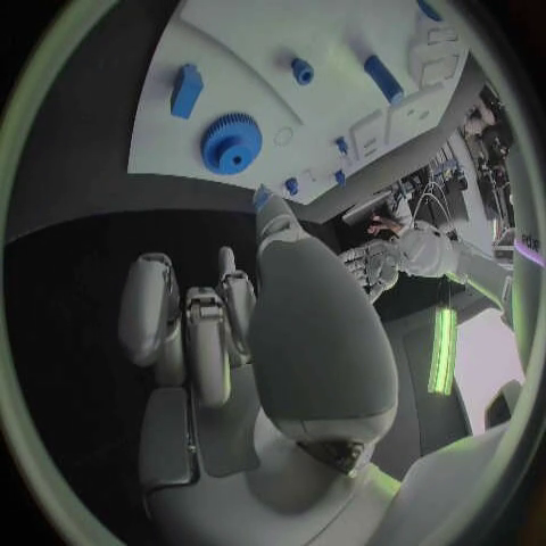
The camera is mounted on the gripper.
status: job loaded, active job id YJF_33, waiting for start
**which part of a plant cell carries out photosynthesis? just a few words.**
the chloroplast

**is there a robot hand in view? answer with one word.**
yes

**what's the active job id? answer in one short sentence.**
the active job id is YJF_33.

**Find the depth of pixel (345, 131). (Unit: inches)**
6.7

**How far back from the lens is the gear at (232, 141), in inches?**
4.5

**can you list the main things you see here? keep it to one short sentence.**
there's a white board with blue parts on it, a grey robot hand, another robot hand in the background, and a glowing green light strip.

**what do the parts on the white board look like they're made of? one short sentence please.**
they look like they're made of plastic.

